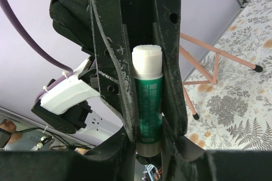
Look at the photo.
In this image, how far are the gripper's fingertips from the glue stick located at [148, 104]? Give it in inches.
approx 1.9in
